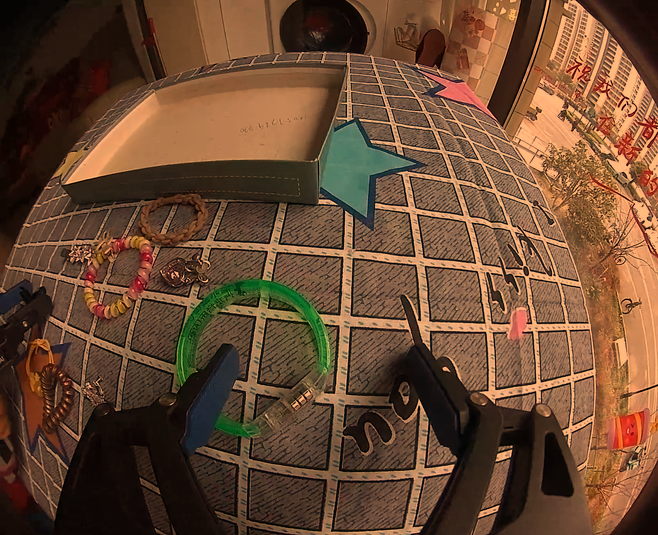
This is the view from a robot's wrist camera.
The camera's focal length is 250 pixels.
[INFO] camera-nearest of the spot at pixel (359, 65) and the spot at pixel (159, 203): spot at pixel (159, 203)
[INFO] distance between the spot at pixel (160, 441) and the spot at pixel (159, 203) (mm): 173
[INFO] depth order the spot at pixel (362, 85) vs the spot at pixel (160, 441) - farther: spot at pixel (362, 85)
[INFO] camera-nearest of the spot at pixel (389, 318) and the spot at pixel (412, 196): spot at pixel (389, 318)
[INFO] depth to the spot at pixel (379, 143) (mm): 191
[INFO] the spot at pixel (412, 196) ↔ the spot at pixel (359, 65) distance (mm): 323
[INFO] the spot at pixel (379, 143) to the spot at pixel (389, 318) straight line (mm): 152
